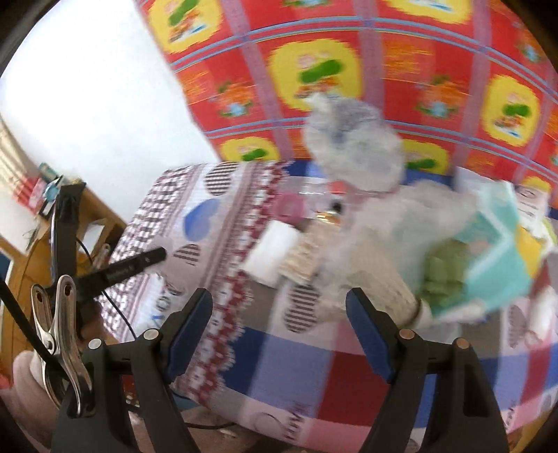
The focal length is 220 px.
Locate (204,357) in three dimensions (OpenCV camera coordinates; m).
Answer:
(-0.087, 0.144, 0.208)

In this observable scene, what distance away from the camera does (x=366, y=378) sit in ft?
0.524

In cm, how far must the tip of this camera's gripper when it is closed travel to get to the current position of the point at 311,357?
10.9

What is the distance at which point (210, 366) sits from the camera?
202 millimetres

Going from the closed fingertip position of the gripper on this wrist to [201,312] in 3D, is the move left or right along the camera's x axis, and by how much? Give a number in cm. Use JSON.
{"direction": "left", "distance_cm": 4.0}

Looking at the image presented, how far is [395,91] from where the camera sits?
0.194 metres

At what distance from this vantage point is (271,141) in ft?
1.117

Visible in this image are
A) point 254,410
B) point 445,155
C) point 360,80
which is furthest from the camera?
point 445,155

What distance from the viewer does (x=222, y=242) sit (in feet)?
0.961

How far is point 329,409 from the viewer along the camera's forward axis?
15.1 centimetres

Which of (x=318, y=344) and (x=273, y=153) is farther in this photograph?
(x=273, y=153)

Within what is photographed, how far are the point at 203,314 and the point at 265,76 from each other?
0.289m

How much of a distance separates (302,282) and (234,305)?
0.084m

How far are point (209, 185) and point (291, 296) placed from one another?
24.9cm

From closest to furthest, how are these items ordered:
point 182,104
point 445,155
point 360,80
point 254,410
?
point 254,410 → point 360,80 → point 445,155 → point 182,104

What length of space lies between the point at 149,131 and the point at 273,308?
44.3cm

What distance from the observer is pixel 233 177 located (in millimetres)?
359

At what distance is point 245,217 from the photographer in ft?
1.001

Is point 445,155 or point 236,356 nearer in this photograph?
point 236,356

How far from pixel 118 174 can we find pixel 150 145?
28.7 cm

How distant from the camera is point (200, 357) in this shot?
0.209 metres

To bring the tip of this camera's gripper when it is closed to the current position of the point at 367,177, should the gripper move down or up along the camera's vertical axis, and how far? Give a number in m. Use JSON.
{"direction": "up", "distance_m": 0.106}

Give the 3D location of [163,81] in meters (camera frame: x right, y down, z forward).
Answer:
(-0.198, -0.258, 0.259)

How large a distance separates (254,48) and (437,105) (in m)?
0.246

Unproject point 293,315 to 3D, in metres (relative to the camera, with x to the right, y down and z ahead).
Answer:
(0.015, 0.087, 0.216)

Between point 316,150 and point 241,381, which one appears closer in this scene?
point 241,381

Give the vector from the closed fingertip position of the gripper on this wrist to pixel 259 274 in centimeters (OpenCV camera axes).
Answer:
(-2.4, 1.0, 11.1)
